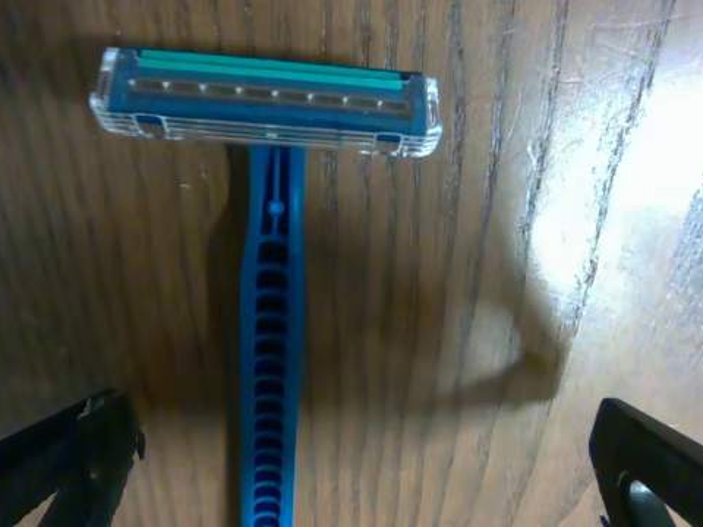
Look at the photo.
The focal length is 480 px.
Nearer to camera: the spot at pixel [485, 420], or the spot at pixel [667, 155]? Tell me briefly.
That's the spot at pixel [667, 155].

Distance of the blue razor at pixel [270, 365] from the lens, in centimeters? Tell me briefly.
It's roughly 8.8 centimetres from the lens.

I want to know how far the spot at pixel [363, 22] is from the camera. Use centimeters. Tell me briefly.
Estimated at 7.3 centimetres.

the camera and the spot at pixel [358, 87] more than 10 centimetres apart? True or false?
False.

